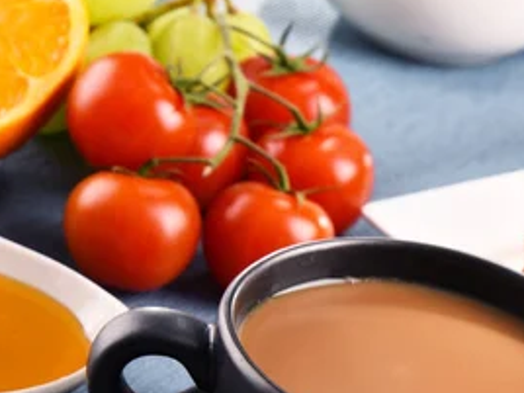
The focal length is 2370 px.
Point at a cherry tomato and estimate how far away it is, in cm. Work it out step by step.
Location: (131, 229)
Edge pixels: (65, 218), (196, 243)
Size in the image = √((196 − 65)² + (243 − 218)²) = 133 px
Actual size ≈ 3.9 cm
Distance from the camera = focal length × actual size / size in the image = 2370 × 3.9 / 133 = 69.5 cm
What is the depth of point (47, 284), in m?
0.635
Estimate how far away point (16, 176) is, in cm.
74.3
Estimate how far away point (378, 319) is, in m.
0.560
